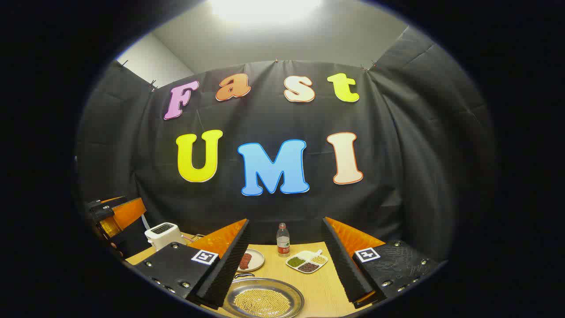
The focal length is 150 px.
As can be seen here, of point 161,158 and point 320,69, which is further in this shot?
point 320,69

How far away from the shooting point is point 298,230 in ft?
2.213

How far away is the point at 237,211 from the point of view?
0.685 meters

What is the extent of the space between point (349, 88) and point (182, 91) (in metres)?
1.118

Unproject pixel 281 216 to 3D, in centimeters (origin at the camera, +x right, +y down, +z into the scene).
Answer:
(-1.1, 31.6, 68.2)

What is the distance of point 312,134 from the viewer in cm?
69.3

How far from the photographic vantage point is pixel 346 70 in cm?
71.0

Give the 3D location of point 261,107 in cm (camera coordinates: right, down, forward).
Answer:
(-11.6, -33.5, 70.4)

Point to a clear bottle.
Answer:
[283, 240]

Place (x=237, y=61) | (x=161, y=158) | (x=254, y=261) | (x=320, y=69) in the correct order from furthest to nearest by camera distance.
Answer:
1. (x=237, y=61)
2. (x=320, y=69)
3. (x=161, y=158)
4. (x=254, y=261)

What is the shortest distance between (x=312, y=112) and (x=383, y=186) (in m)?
0.612

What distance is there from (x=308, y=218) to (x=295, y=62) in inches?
43.32

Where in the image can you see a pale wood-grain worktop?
[326,287]

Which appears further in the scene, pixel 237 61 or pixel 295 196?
pixel 237 61

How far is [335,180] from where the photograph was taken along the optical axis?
678 millimetres

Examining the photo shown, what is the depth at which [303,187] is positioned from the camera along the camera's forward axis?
682 millimetres

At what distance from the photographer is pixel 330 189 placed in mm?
677

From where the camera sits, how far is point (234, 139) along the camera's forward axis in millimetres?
701

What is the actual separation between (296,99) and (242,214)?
2.508 ft
